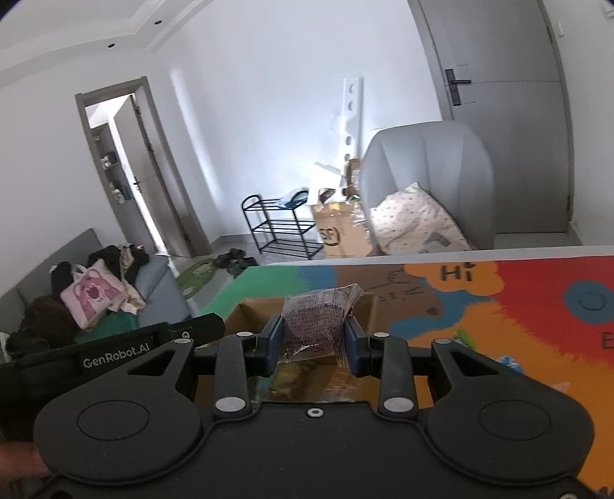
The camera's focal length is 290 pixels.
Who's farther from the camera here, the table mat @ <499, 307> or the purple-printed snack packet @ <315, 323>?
the table mat
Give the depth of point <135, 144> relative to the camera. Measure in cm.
about 246.7 cm
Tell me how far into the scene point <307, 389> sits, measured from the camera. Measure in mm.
about 283 mm
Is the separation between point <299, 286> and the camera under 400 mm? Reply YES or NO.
NO
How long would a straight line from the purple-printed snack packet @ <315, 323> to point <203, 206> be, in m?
about 2.898 m
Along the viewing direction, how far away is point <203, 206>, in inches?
about 108.0 in
